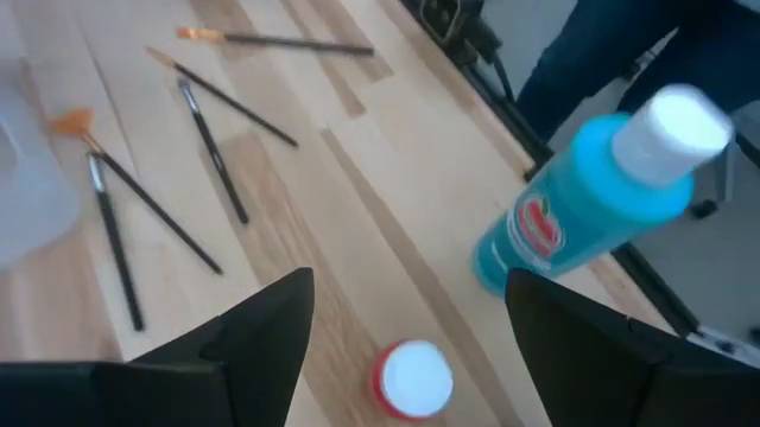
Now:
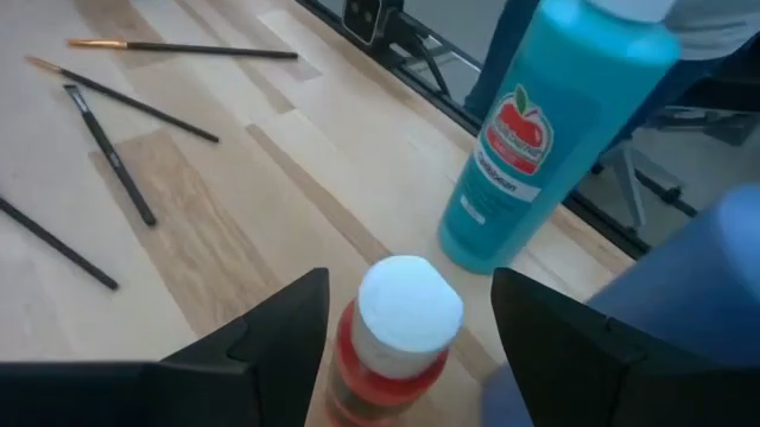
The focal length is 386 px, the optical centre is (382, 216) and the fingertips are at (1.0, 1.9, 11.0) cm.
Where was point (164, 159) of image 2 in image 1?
[254, 161]
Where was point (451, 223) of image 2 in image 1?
[482, 258]
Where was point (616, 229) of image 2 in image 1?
[644, 272]
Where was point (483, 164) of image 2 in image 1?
[512, 232]
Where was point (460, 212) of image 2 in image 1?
[489, 255]
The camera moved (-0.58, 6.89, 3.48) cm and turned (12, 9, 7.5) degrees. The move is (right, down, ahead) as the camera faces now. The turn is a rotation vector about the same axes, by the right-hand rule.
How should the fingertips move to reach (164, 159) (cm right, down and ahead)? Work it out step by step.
Match in image 1: (254, 161)
Lens distortion: small
With the camera's turn undone = (254, 161) rotated by (-12, -9, -7.5) degrees = (182, 264)
Parallax in y = 264 − 159 = 105 px
Pixels from centre = 264 − 216 = 48 px
Depth = (focal length × move down − pixels from centre × move ahead) ÷ parallax = (386 × 6.89 − 48 × 3.48) ÷ 105 = (2659.54 − 167.04) ÷ 105 = 2492.5 ÷ 105 = 23.7 cm
Right of the camera ≈ -13.5 cm
Down from the camera ≈ -3.6 cm
From the fingertips = (right, down, depth) − fingertips = (-13.5, -3.6, 23.7) − (1.0, 1.9, 11.0) = (-14.5, -5.5, 12.7) cm
Between the fingers? no
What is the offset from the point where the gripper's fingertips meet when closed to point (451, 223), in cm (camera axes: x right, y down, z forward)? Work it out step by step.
Match in image 1: (482, 258)
Lens distortion: small
With the camera's turn undone = (482, 258) rotated by (-12, -9, -7.5) degrees = (432, 330)
Parallax in y = 330 − 223 = 107 px
Pixels from centre = 330 − 216 = 114 px
Depth = (focal length × move down − pixels from centre × move ahead) ÷ parallax = (386 × 6.89 − 114 × 3.48) ÷ 107 = (2659.54 − 396.72) ÷ 107 = 2262.82 ÷ 107 = 21.1 cm
Right of the camera = (x − centre x) × depth ÷ focal length = (451 − 382) × 21.1 ÷ 386 = 3.8 cm
Down from the camera = (y − centre y) × depth ÷ focal length = (223 − 216) × 21.1 ÷ 386 = 0.4 cm
From the fingertips = (right, down, depth) − fingertips = (3.8, 0.4, 21.1) − (1.0, 1.9, 11.0) = (2.8, -1.5, 10.1) cm
Between the fingers? no
